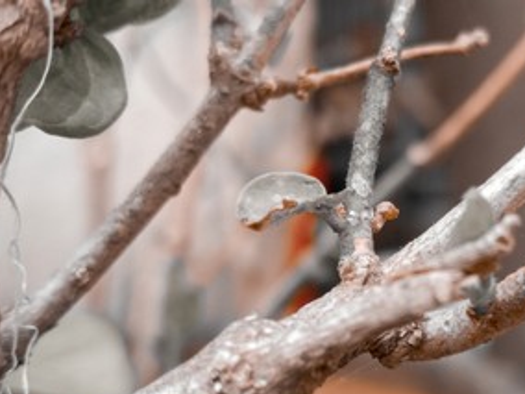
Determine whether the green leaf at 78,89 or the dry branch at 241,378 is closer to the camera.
The dry branch, it seems.
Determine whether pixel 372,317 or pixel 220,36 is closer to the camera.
Pixel 372,317, it seems.
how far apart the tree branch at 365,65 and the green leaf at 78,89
Roughly 2.2 in.
